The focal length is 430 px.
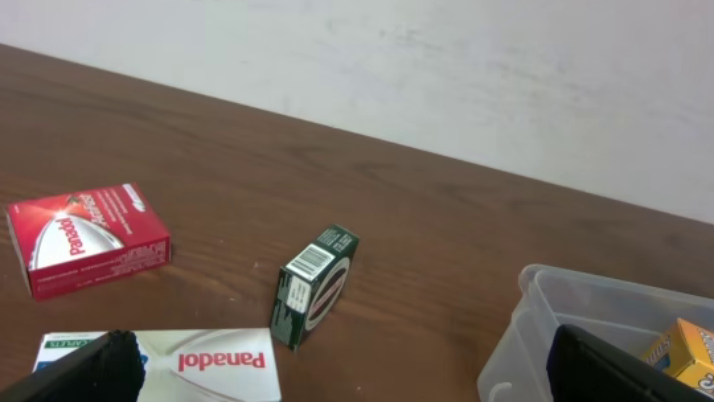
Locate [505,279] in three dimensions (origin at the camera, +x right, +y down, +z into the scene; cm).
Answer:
(14.3, 7.6, 42.3)

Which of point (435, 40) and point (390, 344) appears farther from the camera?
point (435, 40)

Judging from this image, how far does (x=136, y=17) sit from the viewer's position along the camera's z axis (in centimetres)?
53.2

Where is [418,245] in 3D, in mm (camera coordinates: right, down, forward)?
(60, 44, 431)

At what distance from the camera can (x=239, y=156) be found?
1.557 feet

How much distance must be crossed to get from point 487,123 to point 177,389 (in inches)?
20.41

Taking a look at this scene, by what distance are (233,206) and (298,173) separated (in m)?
0.10

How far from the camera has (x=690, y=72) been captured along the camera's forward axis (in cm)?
56.6

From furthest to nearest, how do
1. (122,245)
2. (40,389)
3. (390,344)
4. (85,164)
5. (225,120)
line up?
(225,120), (85,164), (390,344), (122,245), (40,389)

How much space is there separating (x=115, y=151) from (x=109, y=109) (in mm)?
99

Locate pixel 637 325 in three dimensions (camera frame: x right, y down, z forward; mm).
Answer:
(186, 83, 293)

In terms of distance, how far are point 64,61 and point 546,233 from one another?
2.185ft

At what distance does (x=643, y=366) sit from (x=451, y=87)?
541 millimetres

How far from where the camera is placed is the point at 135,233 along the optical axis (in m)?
0.29

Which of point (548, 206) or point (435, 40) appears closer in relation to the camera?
point (435, 40)

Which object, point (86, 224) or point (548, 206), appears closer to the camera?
point (86, 224)

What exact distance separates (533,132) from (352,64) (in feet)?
0.89

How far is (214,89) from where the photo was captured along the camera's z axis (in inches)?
22.88

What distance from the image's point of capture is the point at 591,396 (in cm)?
8.3

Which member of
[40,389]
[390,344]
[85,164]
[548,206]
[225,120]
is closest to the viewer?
[40,389]

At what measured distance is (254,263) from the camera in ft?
1.13

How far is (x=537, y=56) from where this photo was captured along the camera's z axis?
556 millimetres

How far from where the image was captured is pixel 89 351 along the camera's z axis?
0.08 m
